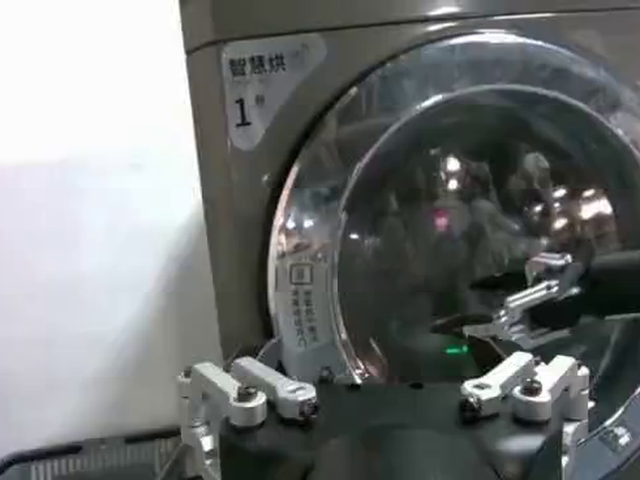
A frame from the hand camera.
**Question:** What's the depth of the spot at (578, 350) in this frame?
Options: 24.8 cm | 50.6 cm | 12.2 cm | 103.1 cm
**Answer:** 50.6 cm

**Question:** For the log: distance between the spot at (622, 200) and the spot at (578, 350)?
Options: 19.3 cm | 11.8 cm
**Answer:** 19.3 cm

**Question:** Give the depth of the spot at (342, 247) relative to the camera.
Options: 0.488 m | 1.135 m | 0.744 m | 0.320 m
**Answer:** 0.488 m

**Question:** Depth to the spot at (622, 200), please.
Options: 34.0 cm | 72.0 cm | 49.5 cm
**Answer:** 49.5 cm

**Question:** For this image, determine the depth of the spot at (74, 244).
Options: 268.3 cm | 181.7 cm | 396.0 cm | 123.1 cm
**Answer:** 123.1 cm

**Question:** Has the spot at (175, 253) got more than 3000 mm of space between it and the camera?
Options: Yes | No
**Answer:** No

